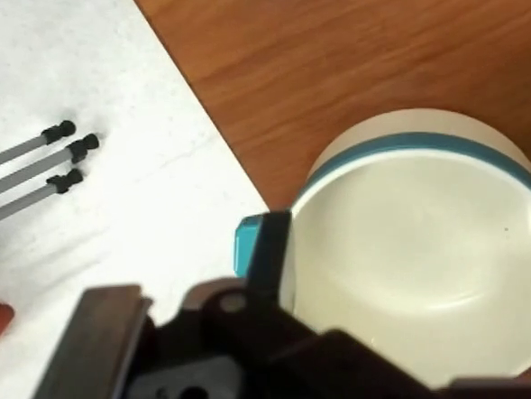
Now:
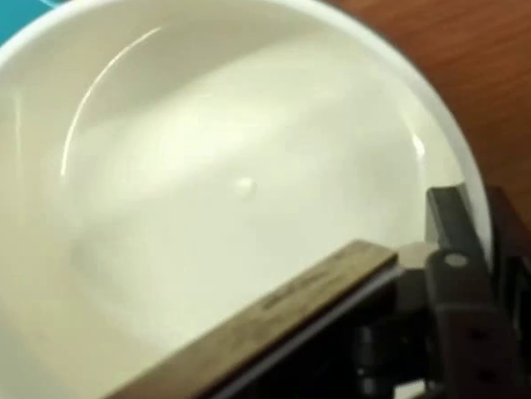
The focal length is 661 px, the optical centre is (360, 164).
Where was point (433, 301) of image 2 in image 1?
on the gripper
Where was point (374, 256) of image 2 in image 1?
moved
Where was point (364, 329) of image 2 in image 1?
on the gripper
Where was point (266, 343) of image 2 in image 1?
on the gripper
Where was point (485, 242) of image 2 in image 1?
on the gripper
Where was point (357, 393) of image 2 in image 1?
on the gripper
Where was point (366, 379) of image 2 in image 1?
on the gripper
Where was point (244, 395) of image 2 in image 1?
on the gripper
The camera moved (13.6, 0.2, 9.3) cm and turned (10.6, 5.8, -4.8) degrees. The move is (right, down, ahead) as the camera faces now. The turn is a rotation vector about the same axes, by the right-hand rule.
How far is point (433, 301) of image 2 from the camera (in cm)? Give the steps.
In image 1: it moves with the camera, so can't triangulate
Depth by eye ≈ 10.9 cm
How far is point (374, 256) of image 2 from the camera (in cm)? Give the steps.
In image 1: it moved, so can't triangulate
Depth by eye ≈ 12.6 cm
